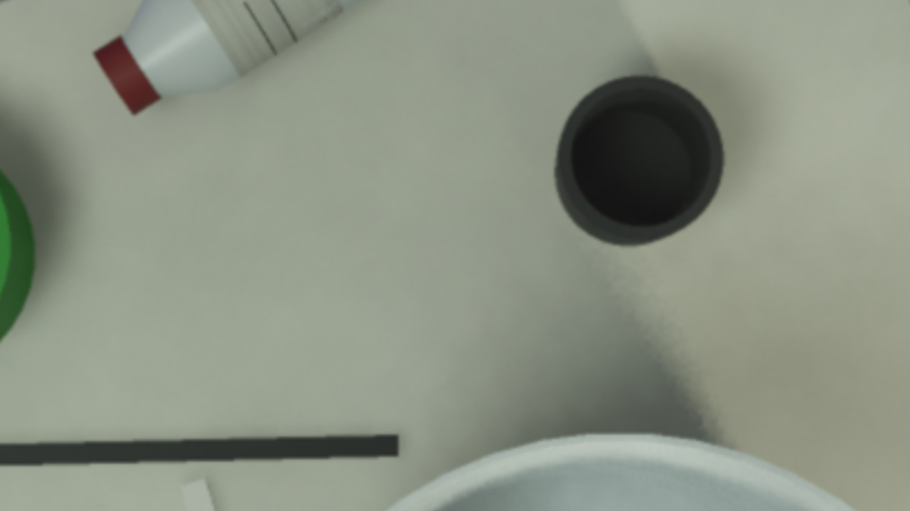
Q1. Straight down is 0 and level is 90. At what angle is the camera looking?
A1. 5 deg

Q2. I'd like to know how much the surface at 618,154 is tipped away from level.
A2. 0 deg

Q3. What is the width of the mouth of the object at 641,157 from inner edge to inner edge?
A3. 5.3 centimeters

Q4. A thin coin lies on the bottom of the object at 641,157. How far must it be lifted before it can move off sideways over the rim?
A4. 4.7 centimeters

